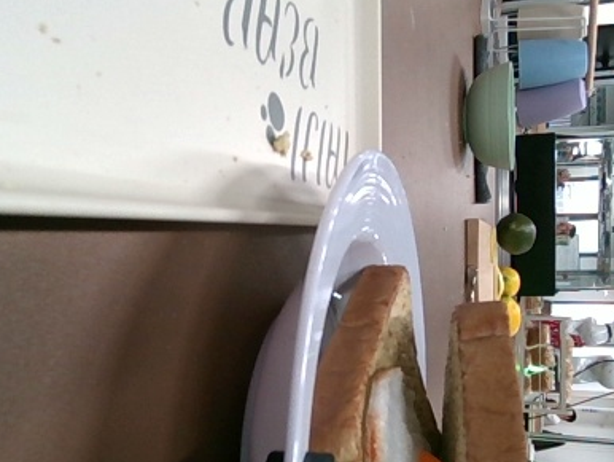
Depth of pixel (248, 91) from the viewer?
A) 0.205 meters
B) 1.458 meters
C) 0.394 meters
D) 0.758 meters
A)
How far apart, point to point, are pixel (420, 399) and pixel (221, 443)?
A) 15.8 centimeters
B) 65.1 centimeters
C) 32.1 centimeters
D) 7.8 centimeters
D)
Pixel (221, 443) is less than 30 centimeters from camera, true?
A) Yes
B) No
A)
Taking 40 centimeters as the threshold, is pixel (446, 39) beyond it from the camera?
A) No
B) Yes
B)
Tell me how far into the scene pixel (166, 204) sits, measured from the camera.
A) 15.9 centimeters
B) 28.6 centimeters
A)
